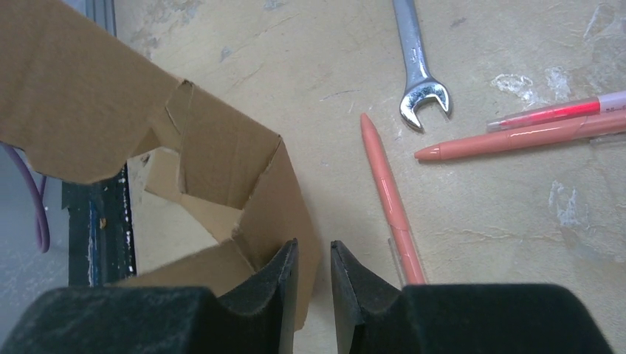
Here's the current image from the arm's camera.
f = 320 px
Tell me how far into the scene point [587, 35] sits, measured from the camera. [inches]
Roughly 7.2 inches
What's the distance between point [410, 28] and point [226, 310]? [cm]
Roughly 24.4 centimeters
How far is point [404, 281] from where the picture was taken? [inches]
Roughly 7.9 inches
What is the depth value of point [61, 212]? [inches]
Roughly 16.8 inches
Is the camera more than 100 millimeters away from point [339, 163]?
Yes
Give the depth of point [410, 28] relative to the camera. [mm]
Roughly 234 millimeters
